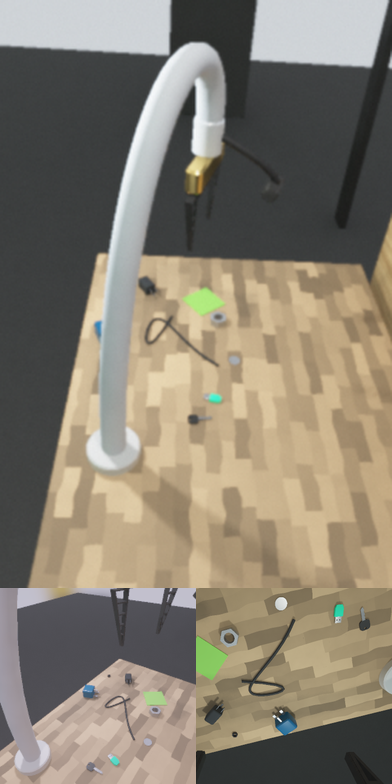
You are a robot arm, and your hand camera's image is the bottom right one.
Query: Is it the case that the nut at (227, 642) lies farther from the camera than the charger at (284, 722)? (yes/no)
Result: No
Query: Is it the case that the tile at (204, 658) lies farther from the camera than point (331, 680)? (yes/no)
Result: No
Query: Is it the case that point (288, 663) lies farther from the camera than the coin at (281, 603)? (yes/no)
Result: Yes
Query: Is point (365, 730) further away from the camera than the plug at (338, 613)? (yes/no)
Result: Yes
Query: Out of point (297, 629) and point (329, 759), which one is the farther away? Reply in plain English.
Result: Looks like point (329, 759).
